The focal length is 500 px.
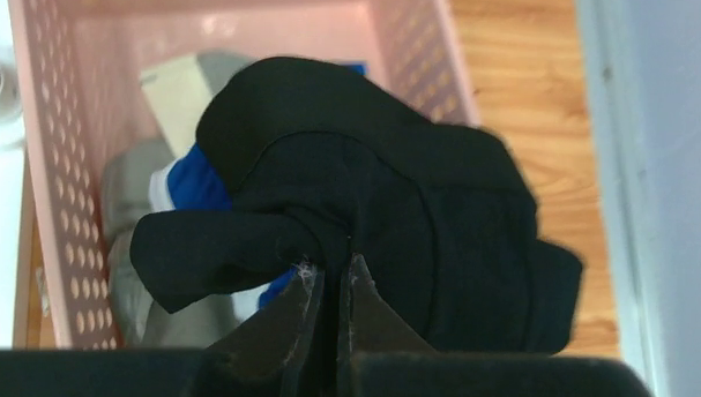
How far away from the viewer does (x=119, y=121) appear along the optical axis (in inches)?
11.53

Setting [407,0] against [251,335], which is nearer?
[251,335]

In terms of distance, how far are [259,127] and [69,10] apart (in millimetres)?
193

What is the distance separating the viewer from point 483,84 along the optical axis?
0.370 m

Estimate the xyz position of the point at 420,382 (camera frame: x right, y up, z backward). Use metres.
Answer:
(0.005, -0.012, -0.032)

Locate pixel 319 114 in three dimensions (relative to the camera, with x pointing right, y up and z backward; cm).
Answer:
(-1.0, 2.8, -16.7)

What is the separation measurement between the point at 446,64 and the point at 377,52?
8.6cm

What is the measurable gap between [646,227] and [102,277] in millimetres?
430

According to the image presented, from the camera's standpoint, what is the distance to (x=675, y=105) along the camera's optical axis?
424mm

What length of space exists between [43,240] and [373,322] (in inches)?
6.56

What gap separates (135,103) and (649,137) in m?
0.428

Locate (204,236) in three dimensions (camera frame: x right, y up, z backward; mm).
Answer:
(-41, -11, -140)

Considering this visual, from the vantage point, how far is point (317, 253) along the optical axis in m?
0.132

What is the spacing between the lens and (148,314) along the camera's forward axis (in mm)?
268

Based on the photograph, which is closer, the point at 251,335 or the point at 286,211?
the point at 251,335

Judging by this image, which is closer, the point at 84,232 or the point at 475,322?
the point at 475,322

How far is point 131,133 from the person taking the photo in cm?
29.3

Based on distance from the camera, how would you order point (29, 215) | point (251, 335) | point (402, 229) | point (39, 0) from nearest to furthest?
point (251, 335) → point (402, 229) → point (39, 0) → point (29, 215)

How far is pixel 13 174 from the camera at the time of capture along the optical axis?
25.7 centimetres

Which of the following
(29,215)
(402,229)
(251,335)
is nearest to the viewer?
(251,335)

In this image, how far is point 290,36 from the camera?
0.334 meters

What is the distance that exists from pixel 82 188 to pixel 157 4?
125 mm

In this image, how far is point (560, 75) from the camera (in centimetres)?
39.2
